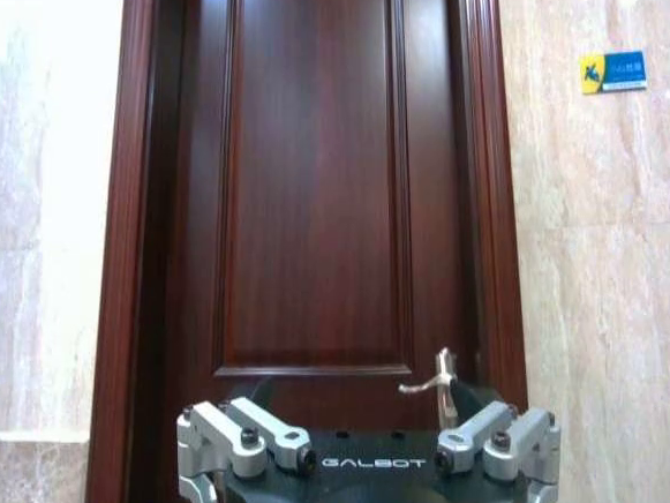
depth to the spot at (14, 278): 0.82 m
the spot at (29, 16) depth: 0.94 m
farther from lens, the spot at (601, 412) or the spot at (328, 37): the spot at (328, 37)
